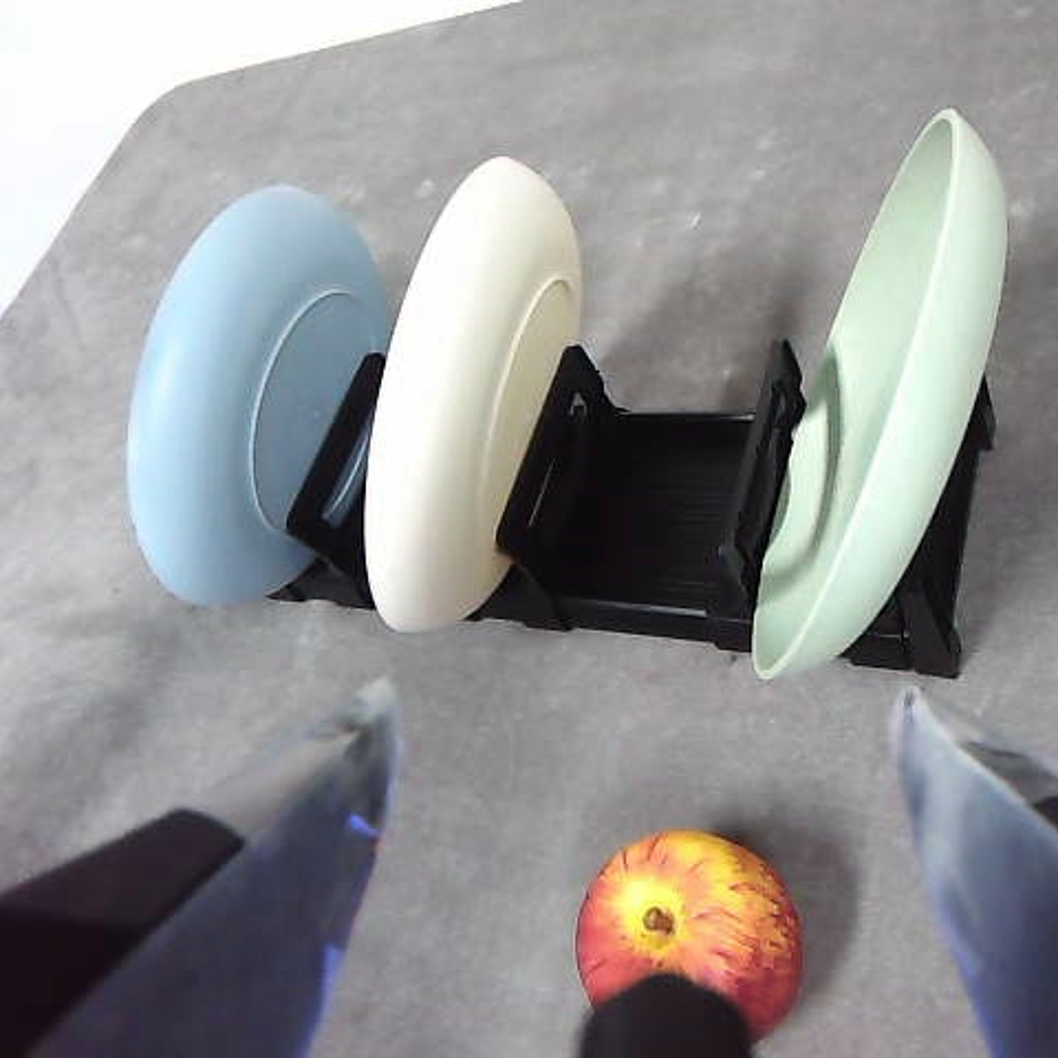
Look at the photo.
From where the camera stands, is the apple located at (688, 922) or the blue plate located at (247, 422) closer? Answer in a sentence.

Depth-wise, of the apple located at (688, 922) and the blue plate located at (247, 422), the nearer is the apple.

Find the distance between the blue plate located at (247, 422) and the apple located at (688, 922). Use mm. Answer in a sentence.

The actual distance between the blue plate located at (247, 422) and the apple located at (688, 922) is close to 267 mm.

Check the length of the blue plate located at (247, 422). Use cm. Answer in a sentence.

Based on the photo, the length of the blue plate located at (247, 422) is estimated at 18.6 cm.

